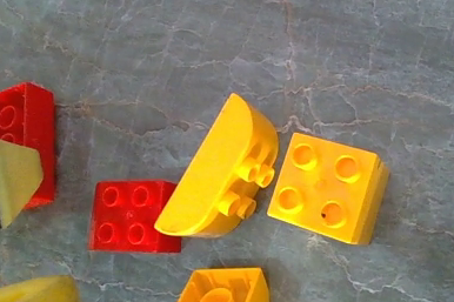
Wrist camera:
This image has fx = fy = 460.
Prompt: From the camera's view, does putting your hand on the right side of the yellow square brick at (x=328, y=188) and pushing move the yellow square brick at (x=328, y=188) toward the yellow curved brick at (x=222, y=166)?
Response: yes

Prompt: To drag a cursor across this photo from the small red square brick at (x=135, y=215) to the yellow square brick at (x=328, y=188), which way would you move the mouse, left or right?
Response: right

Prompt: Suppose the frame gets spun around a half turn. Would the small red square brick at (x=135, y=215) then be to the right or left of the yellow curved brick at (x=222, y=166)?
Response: right

